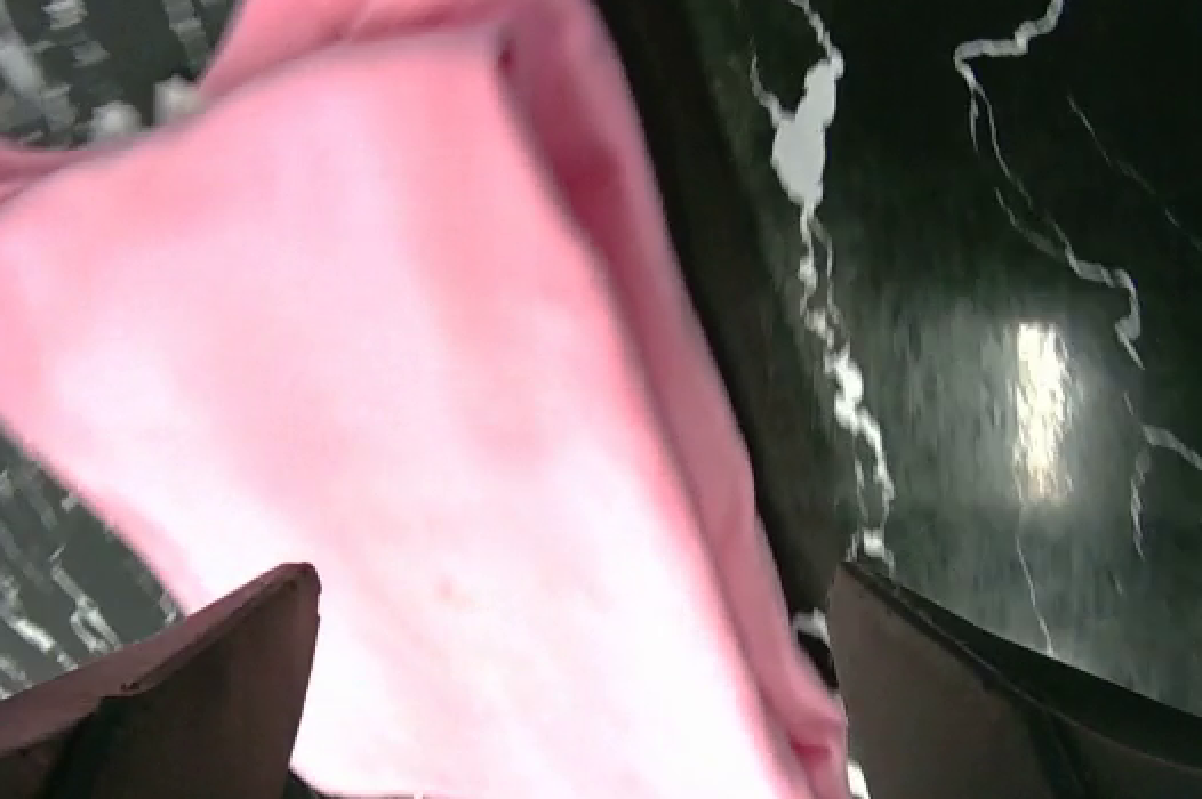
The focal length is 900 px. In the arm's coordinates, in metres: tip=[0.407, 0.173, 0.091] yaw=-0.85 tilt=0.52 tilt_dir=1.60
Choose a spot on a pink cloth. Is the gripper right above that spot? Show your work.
Pink cloth: pixel (355, 323)
Going straight down, the gripper lands at: (657, 462)
Offset right in the picture ≈ -0.071 m
Offset up in the picture ≈ 0.020 m
Picture right, in the arm's axes = (cos(yaw), sin(yaw)) = (cos(-0.85), sin(-0.85)) = (0.660, -0.751)
Picture up, in the arm's axes = (-sin(yaw), cos(yaw)) = (0.751, 0.660)
Move = offset right × picture right + offset up × picture up = -0.071 × (0.660, -0.751) + 0.020 × (0.751, 0.660) = (-0.032, 0.067) m
Target = tip + move = (0.407, 0.173) + (-0.032, 0.067) = (0.375, 0.240) m
Distance to move = √((-0.032)² + 0.067²) = 0.074 m
Lined up (within 0.02 m)? 0.074 ≥ 0.02, so no
